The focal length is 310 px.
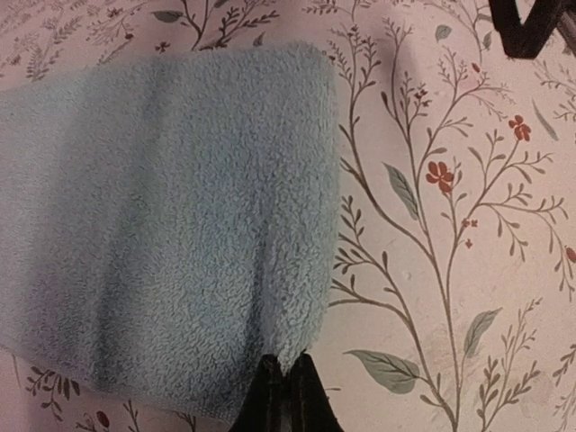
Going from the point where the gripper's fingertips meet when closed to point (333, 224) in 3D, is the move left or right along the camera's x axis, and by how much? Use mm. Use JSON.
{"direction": "right", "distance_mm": 19}

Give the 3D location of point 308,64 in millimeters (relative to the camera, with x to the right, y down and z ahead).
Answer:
(12, -77, 148)

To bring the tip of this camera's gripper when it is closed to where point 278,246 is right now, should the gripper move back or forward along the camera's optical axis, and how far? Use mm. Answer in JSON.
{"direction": "forward", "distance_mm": 19}

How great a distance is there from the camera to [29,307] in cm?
10.6

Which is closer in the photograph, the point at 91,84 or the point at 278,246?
the point at 278,246

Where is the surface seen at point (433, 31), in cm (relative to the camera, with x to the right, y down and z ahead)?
(10.0, -12.2, 16.6)

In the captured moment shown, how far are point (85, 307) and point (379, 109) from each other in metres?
0.165

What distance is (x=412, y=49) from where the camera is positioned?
0.521 ft

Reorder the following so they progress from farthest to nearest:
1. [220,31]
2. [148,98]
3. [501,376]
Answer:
[220,31] > [148,98] > [501,376]

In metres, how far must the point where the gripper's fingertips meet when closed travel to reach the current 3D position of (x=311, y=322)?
0.020

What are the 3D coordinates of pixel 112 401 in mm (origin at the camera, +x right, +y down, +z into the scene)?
(-75, 82, 101)

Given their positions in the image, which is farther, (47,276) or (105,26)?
(105,26)

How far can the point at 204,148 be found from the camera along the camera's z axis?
131 millimetres

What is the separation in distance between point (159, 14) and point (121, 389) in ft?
0.765

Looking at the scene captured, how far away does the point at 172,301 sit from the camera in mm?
110

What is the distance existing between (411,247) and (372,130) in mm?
58

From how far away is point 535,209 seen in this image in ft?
0.403

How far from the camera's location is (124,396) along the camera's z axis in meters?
0.100

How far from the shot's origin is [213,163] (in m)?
0.128

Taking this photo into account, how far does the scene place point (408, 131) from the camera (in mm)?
139

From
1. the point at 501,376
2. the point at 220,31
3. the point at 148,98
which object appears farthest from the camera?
the point at 220,31

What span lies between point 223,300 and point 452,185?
0.112 m

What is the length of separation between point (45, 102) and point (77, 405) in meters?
0.177

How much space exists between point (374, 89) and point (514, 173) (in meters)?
0.087

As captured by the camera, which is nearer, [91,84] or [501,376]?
[501,376]

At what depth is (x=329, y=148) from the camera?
0.131 metres

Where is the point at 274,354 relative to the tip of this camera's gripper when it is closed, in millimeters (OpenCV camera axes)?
(-4, -4, 2)
